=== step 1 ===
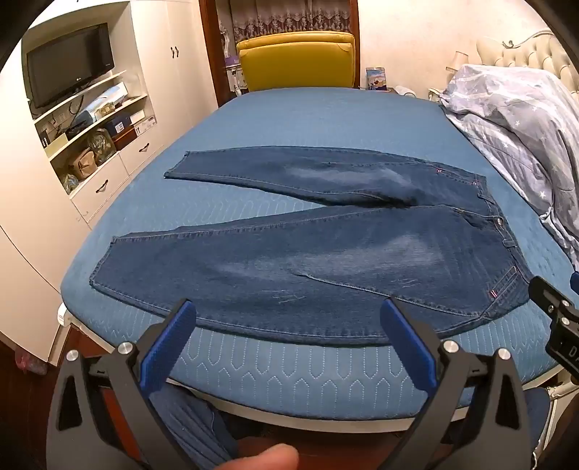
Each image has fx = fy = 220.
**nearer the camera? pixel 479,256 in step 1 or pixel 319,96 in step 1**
pixel 479,256 in step 1

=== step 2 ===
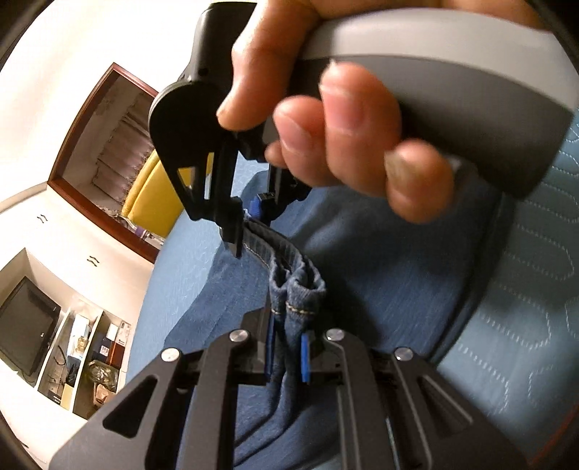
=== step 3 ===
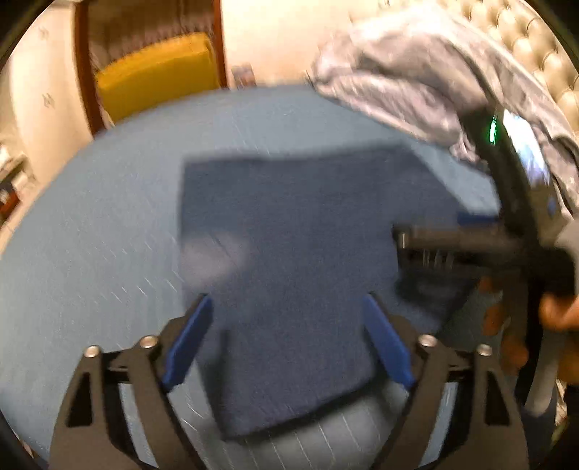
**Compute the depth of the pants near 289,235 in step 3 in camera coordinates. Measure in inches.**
7 inches

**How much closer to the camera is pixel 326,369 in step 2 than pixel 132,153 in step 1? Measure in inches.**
51 inches

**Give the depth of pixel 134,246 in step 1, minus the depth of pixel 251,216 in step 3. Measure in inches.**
9 inches

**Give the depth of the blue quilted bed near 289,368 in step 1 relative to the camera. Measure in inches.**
10 inches

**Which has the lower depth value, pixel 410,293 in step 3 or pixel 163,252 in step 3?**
pixel 410,293 in step 3

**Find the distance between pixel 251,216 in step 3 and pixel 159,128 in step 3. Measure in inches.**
22 inches

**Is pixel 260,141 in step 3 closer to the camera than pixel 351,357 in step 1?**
no

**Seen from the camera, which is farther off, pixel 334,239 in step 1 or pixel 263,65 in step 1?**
pixel 263,65 in step 1

